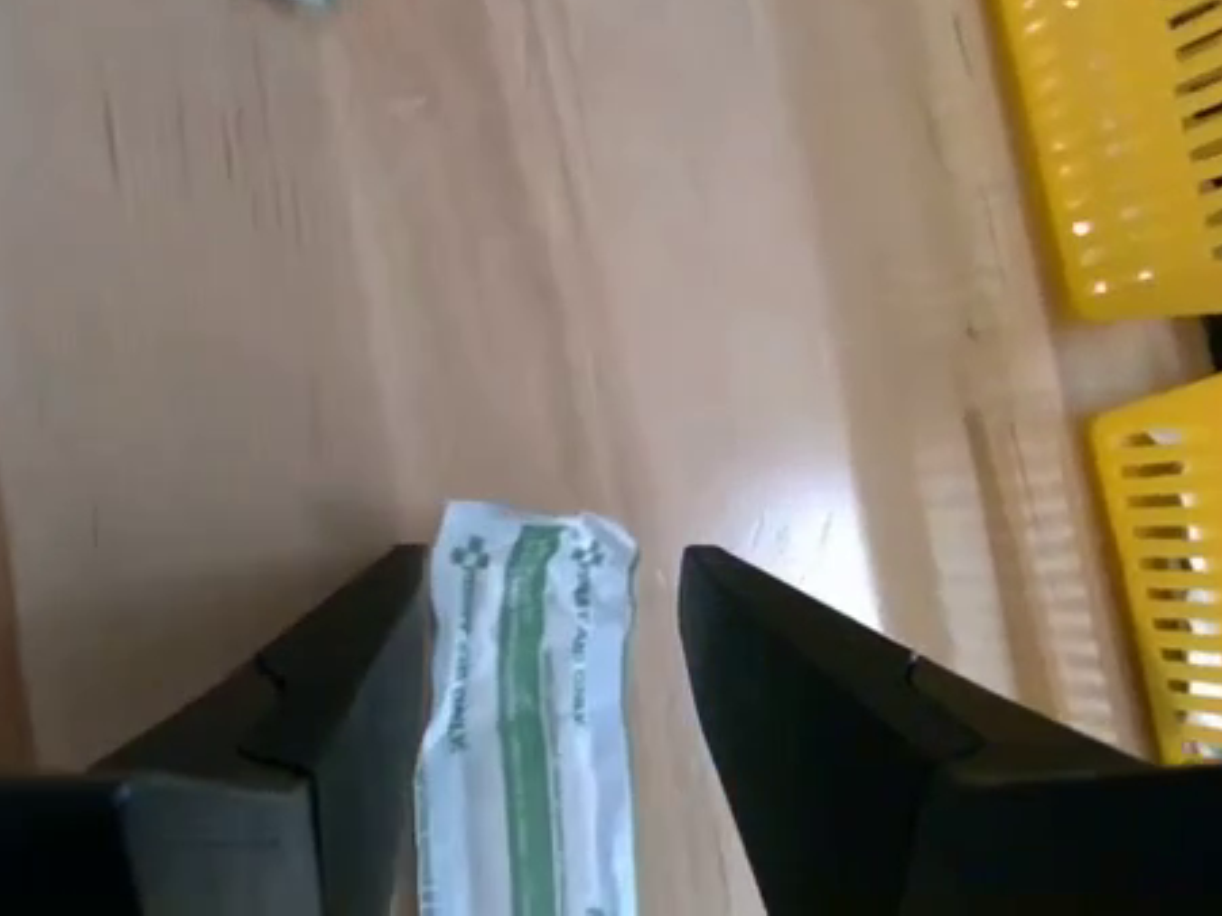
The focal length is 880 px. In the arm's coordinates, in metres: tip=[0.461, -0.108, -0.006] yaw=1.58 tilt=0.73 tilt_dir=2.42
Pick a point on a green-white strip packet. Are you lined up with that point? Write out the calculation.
Green-white strip packet: at (521, 687)
Going straight down, the gripper lands at: (562, 578)
Gap right in the picture ≈ -0.006 m
Gap up in the picture ≈ -0.013 m
Picture right, in the arm's axes = (cos(yaw), sin(yaw)) = (cos(1.58), sin(1.58)) = (-0.009, 1.000)
Picture up, in the arm's axes = (-sin(yaw), cos(yaw)) = (-1.000, -0.009)
Move = gap right × picture right + gap up × picture up = -0.006 × (-0.009, 1.000) + (-0.013) × (-1.000, -0.009) = (0.013, -0.006) m
New position = tip + move = (0.461, -0.108) + (0.013, -0.006) = (0.474, -0.114) m
Length of the move = √(0.013² + (-0.006)²) = 0.014 m
Lined up (within 0.02 m)? 0.014 < 0.02, so yes
